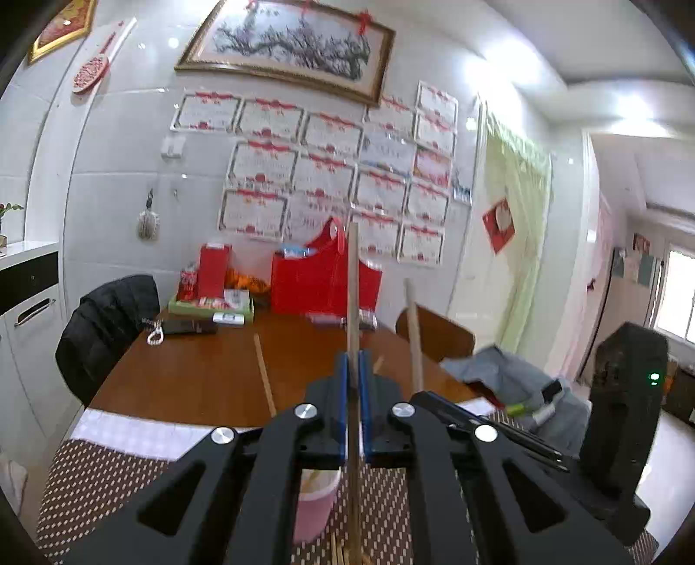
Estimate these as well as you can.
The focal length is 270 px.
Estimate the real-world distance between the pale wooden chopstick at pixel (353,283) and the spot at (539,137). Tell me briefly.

roughly 110.4 in

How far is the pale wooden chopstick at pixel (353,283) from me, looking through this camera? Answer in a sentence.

The camera is 6.3 in from the pale wooden chopstick at pixel (353,283).

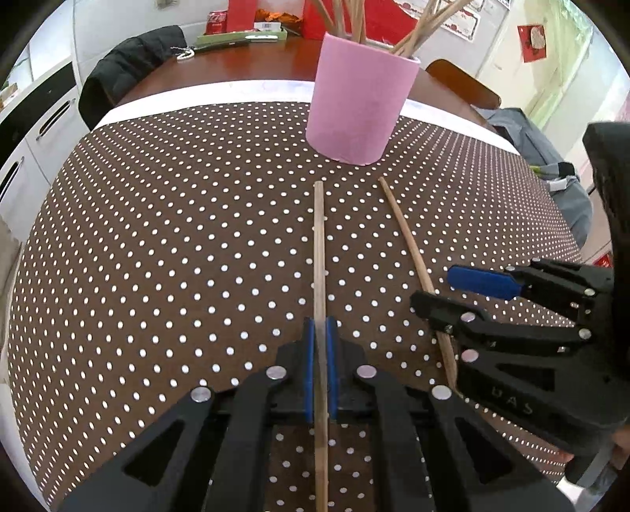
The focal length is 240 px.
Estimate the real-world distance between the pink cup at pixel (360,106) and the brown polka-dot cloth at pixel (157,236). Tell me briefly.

roughly 7.3 in

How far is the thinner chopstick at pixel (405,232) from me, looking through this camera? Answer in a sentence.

The camera is 7.2 in from the thinner chopstick at pixel (405,232).

